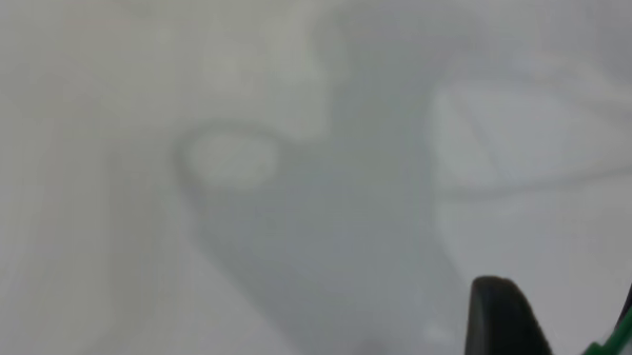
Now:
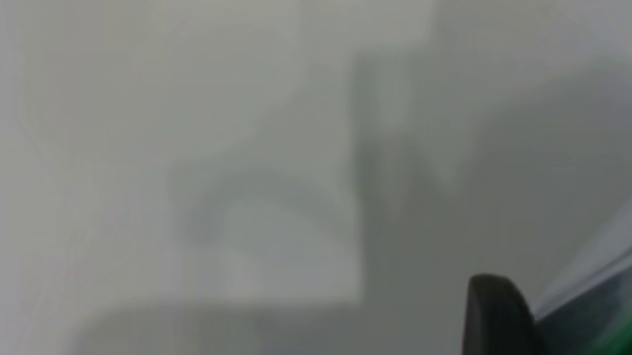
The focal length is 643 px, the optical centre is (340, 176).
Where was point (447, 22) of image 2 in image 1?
[188, 182]
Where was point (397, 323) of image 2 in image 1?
out of view
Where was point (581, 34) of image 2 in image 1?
[299, 183]
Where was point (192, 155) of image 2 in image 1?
out of view
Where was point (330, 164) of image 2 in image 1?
[82, 312]
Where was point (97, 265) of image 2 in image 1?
out of view
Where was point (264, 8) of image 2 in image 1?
[26, 183]
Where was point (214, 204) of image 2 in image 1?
out of view
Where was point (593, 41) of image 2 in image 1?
[309, 188]
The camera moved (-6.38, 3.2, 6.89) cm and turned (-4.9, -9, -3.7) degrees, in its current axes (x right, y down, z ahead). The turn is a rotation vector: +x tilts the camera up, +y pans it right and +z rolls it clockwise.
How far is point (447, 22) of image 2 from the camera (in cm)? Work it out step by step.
Match in image 1: (188, 182)
Lens distortion: small
Corrected for the turn = (188, 182) rotated by (4.9, 9, 3.7) degrees = (293, 121)
Disparity in x = 293 − 447 = -154 px
Pixels from centre = 293 − 340 = -47 px
Depth = (focal length × move right − pixels from centre × move ahead) / disparity = (643 × (-6.38) − (-47) × 6.89) / (-154) = (-4102.34 − (-323.83)) / (-154) = -3778.51 / (-154) = 24.5 cm
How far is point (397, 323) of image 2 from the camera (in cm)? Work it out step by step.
Match in image 1: out of view, so can't triangulate
Depth by eye ≈ 21.4 cm
